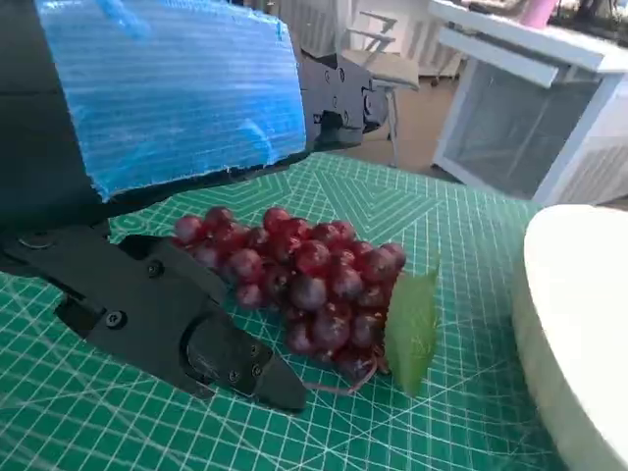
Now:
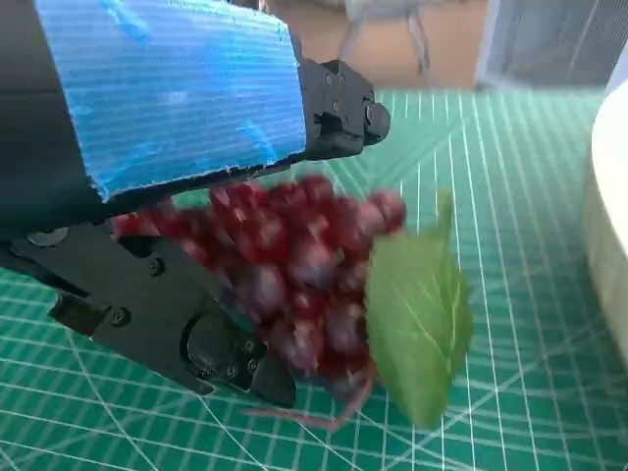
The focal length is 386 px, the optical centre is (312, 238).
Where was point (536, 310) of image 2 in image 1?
[475, 343]
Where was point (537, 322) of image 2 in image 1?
[475, 351]
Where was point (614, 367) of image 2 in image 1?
[518, 386]
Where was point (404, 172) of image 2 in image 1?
[392, 229]
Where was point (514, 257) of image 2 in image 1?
[464, 306]
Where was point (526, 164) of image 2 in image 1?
[477, 242]
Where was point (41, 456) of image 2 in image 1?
[112, 389]
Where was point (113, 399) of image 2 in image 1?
hidden
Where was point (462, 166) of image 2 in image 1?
[433, 234]
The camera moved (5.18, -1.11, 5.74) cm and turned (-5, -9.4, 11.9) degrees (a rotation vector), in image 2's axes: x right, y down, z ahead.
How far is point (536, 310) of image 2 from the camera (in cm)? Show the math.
In image 1: (475, 343)
Lens distortion: small
With the camera's turn undone = (475, 343) rotated by (5, 9.4, -11.9) degrees = (569, 271)
Disparity in y = 271 - 310 = -39 px
Pixels from centre = 271 - 238 = 33 px
Depth = (focal length * move down - pixels from centre * move ahead) / disparity = (386 * (-1.11) - 33 * 5.74) / (-39) = (-428.46 - 189.42) / (-39) = -617.88 / (-39) = 15.8 cm
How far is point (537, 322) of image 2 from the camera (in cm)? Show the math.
In image 1: (475, 351)
Lens distortion: small
With the camera's turn undone = (475, 351) rotated by (5, 9.4, -11.9) degrees = (570, 279)
Disparity in y = 279 - 322 = -43 px
Pixels from centre = 279 - 238 = 41 px
Depth = (focal length * move down - pixels from centre * move ahead) / disparity = (386 * (-1.11) - 41 * 5.74) / (-43) = (-428.46 - 235.34) / (-43) = -663.8 / (-43) = 15.4 cm
